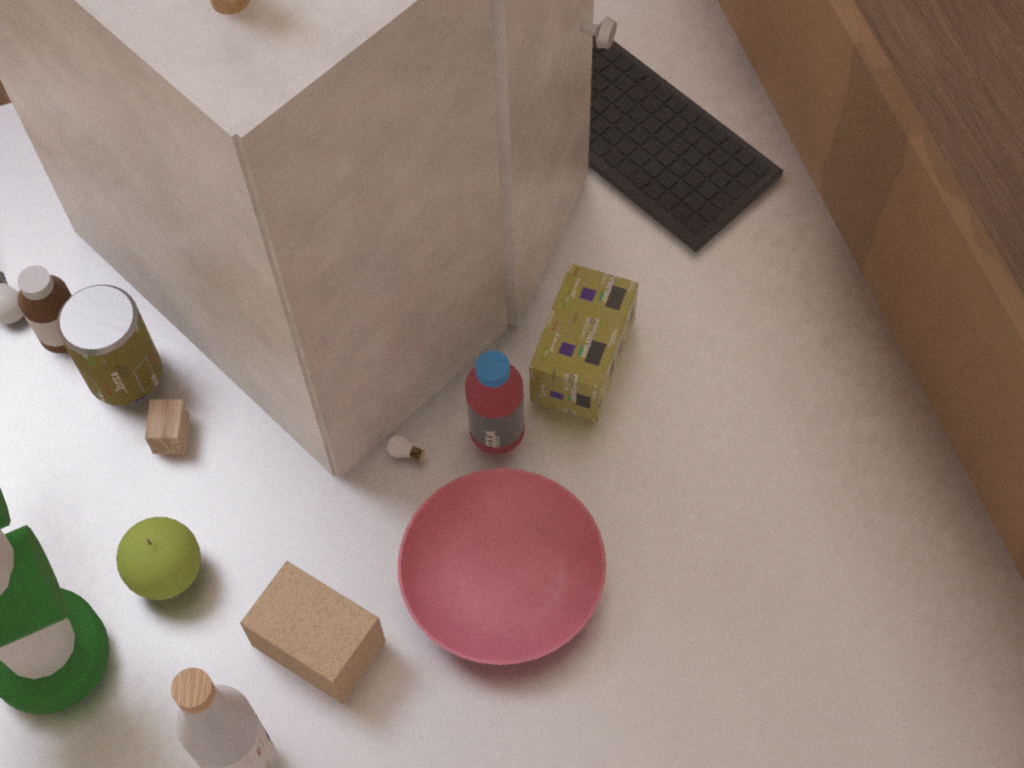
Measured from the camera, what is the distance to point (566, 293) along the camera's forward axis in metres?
1.500

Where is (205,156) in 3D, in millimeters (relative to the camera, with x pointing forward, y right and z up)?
(1098, -210, 156)

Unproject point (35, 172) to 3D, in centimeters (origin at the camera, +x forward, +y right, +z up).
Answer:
(166.3, -49.5, 22.0)

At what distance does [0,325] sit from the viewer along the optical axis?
5.183ft

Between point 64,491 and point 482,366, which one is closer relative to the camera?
point 482,366

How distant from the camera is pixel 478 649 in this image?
139.5cm

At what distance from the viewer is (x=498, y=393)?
1413 millimetres

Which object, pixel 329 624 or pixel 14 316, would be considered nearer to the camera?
pixel 329 624

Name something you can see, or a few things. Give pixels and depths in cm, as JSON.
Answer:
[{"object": "bowl", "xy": [501, 566], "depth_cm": 144.8}, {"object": "bottle", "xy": [495, 403], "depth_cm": 141.9}]

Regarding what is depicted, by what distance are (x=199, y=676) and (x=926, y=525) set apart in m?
0.677

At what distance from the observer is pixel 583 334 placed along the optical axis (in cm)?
147.9

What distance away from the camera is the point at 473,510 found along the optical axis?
146.3 cm

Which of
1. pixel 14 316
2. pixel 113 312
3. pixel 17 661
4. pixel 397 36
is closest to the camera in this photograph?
pixel 397 36

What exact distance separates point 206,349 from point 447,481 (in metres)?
0.267

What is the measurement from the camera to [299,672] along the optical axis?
1.391 meters

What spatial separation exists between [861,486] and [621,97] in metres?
0.486

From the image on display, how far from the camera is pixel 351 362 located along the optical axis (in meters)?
1.355

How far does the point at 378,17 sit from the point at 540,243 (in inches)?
19.51
